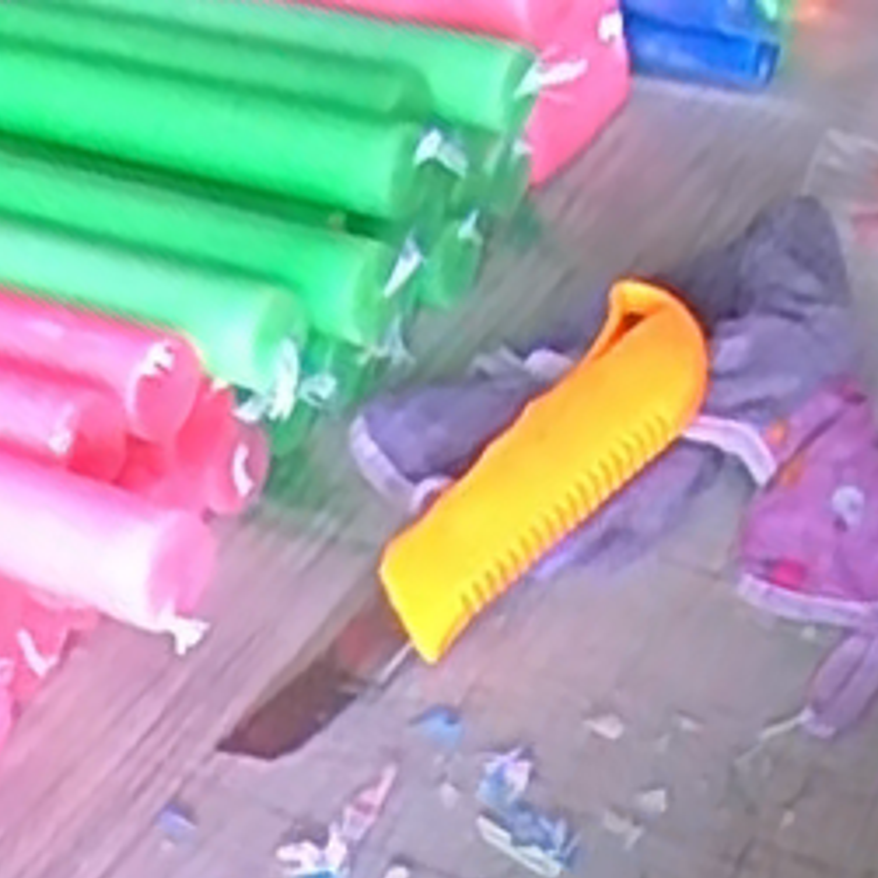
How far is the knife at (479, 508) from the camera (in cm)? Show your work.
Edge pixels: (681, 294), (275, 759)
Actual size across the line of sight ≈ 16.4 cm
Size in pixels = √((681 − 275)² + (759 − 294)²) = 617 px
Focal length ≈ 1950 px
Distance = focal length × actual size / size in pixels = 1950 × 16.4 / 617 = 51.8 cm
